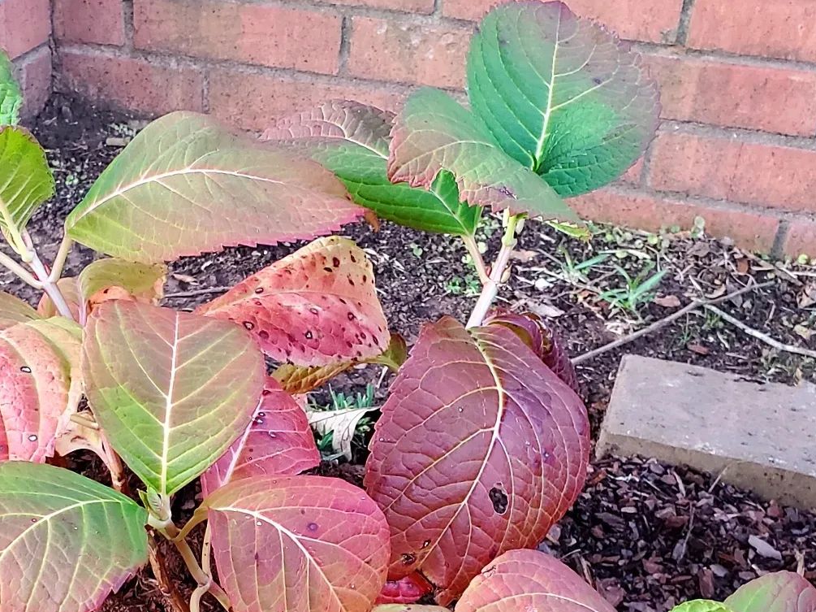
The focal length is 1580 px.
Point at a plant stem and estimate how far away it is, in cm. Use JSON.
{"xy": [497, 271], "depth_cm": 84.8}
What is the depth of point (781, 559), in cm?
119.4
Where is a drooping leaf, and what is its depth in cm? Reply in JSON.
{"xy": [205, 193], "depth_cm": 75.4}
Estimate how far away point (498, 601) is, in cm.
71.8
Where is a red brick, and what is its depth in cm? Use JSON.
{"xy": [238, 32], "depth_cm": 172.9}
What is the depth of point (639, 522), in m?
1.221
